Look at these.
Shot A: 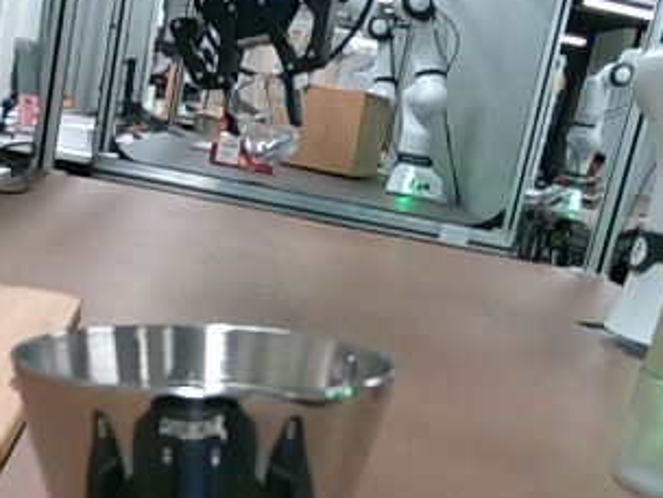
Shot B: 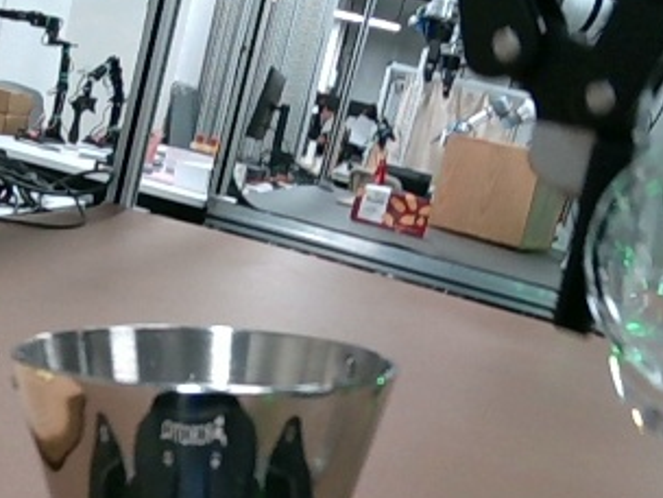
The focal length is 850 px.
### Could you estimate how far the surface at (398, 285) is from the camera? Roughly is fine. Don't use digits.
one hundred thirty-one centimetres

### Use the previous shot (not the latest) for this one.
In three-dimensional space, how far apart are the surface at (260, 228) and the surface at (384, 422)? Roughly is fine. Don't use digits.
ninety-one centimetres

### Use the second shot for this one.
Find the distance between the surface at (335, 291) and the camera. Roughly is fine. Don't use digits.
one hundred nine centimetres

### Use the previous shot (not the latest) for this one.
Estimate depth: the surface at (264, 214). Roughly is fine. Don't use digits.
one hundred seventy-one centimetres

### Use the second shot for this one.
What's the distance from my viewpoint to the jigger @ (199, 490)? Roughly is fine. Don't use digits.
eight centimetres

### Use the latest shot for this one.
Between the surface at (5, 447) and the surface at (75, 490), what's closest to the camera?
the surface at (75, 490)

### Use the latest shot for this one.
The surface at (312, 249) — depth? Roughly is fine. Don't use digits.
one hundred eighty-one centimetres

